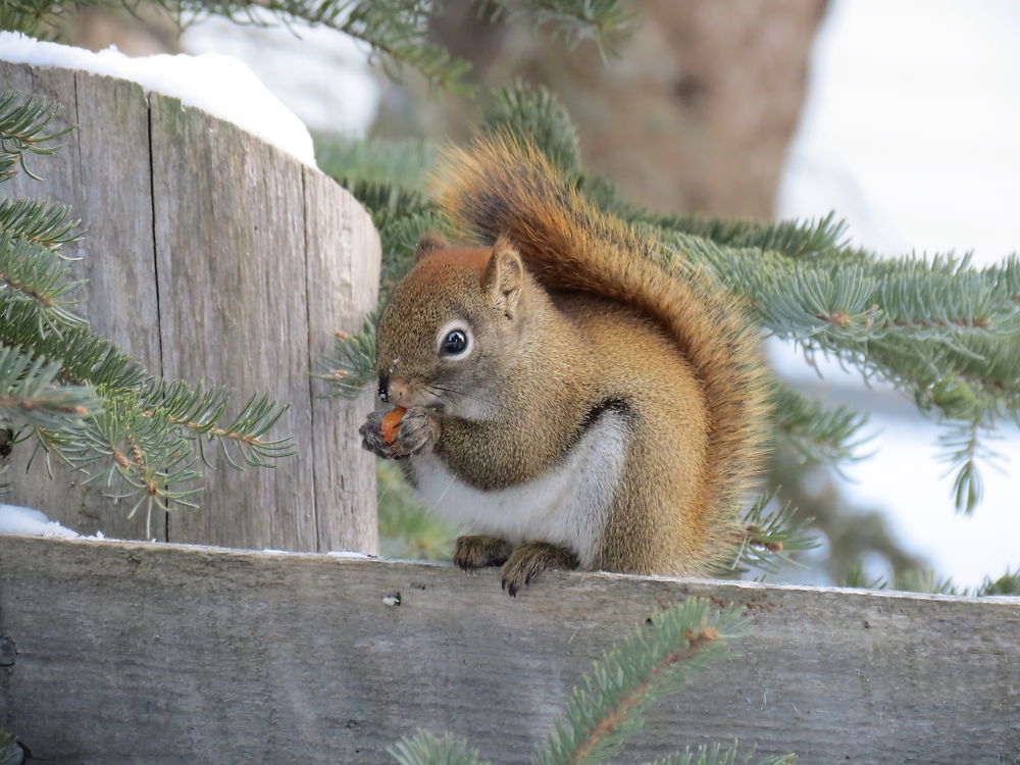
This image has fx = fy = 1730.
### Depth to the red squirrel, please. I need it in m.
0.619m

### Give me the range from the camera to pixel (204, 321). I need it in m.
0.597m

### how far away is the red squirrel at (566, 381) from pixel (204, 321)
I need it in m.
0.129m

### Give me the depth of pixel (509, 386). I need it in m.
0.628m

### Please tell me the depth of pixel (154, 87) as seen from the camera. I need it in m.
0.595m

